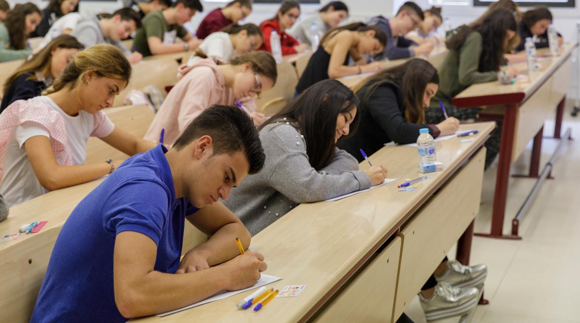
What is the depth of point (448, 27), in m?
6.734
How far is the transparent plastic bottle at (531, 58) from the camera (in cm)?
435.4
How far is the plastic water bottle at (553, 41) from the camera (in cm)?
517.2
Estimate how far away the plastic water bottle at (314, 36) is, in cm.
609.0
